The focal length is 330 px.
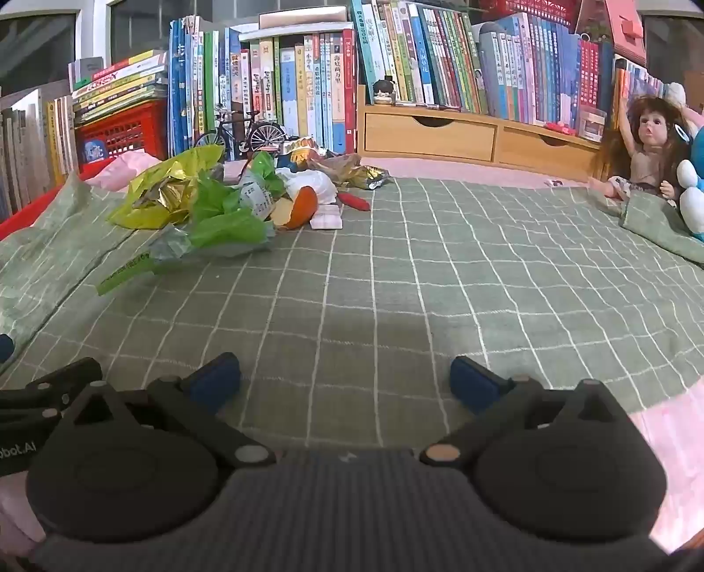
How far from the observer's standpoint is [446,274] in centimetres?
22.1

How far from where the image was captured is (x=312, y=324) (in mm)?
179

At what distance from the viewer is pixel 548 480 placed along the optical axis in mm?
40

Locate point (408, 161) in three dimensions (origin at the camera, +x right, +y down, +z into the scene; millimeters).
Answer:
(96, -192, 495)

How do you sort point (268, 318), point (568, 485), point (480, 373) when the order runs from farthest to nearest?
point (268, 318), point (480, 373), point (568, 485)

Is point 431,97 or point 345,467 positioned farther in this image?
point 431,97

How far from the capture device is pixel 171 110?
0.48 m

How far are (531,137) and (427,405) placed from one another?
566 mm

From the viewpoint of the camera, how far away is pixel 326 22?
44.2 cm

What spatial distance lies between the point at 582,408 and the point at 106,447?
4.17 inches

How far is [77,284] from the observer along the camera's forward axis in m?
0.21

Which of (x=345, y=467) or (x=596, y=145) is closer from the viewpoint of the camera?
(x=345, y=467)

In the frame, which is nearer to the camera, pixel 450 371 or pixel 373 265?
pixel 450 371

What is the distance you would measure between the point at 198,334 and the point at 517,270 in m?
0.22

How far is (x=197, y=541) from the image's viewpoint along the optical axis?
0.03 meters

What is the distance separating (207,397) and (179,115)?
585 millimetres

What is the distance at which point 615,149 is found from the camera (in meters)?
0.43

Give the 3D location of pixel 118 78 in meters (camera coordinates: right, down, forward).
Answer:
(-0.446, -0.392, 0.420)

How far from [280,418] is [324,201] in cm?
19.7

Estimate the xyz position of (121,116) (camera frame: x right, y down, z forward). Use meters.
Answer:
(-0.431, -0.311, 0.449)

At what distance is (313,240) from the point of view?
0.846 feet

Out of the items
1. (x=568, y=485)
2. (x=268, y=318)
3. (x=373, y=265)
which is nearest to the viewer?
(x=568, y=485)

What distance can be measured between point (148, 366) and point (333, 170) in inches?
11.56
